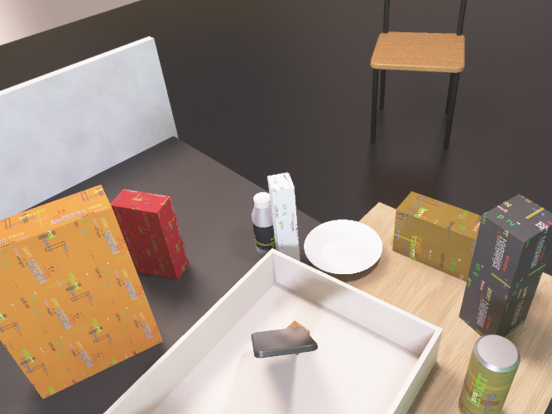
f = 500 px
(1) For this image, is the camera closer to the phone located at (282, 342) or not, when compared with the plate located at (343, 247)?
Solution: Yes
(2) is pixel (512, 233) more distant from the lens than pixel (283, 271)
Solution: No
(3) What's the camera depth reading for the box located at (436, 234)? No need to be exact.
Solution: 83 cm
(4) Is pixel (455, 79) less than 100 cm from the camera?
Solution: No
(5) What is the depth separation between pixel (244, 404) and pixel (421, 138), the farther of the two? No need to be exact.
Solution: 200 cm
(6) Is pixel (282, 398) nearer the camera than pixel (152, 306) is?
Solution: Yes
